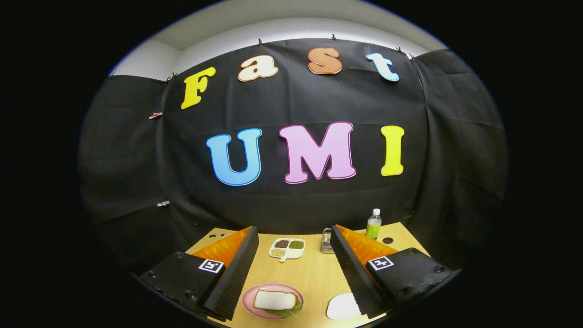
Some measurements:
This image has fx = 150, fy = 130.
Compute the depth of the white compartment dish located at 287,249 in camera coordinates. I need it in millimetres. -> around 583 millimetres
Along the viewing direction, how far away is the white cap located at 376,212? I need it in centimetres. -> around 51.4 centimetres
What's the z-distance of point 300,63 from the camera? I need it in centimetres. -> around 59.8 centimetres
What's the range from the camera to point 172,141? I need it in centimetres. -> around 73.3 centimetres
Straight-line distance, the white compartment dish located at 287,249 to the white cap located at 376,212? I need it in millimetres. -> around 426 millimetres
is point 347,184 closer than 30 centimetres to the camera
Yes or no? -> no
